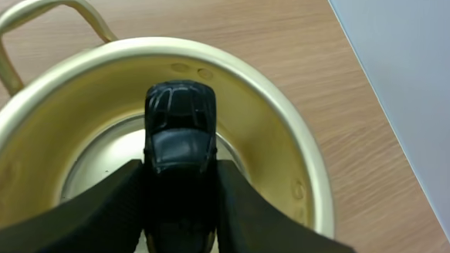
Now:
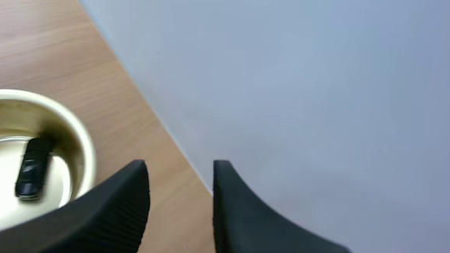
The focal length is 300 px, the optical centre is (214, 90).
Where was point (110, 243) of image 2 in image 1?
on the gripper
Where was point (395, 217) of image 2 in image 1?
out of view
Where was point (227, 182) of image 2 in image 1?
on the gripper
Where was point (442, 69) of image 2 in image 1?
out of view
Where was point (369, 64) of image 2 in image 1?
out of view
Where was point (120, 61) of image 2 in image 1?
[343, 24]
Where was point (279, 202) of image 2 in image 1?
out of view
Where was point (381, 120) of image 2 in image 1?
out of view
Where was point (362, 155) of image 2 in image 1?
out of view
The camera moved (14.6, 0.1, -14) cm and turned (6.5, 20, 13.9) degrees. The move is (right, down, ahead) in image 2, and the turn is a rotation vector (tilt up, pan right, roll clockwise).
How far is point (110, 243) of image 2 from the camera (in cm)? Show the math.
In image 1: it moves with the camera, so can't triangulate
Depth ≈ 8.1 cm
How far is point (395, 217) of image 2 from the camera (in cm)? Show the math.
In image 1: out of view, so can't triangulate
Depth ≈ 20.3 cm
